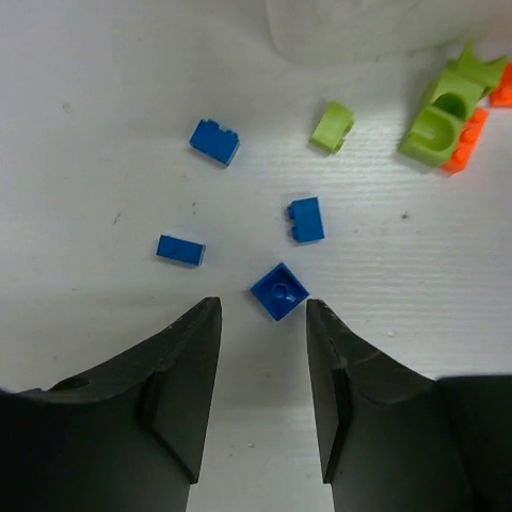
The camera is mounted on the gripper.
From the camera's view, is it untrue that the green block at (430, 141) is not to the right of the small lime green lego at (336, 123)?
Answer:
Yes
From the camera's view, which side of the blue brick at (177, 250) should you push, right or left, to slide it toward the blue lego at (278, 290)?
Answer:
Left
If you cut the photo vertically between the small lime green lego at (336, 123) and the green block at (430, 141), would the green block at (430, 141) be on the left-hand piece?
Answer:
No
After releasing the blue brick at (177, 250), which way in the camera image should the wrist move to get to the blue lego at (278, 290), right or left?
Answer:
Right
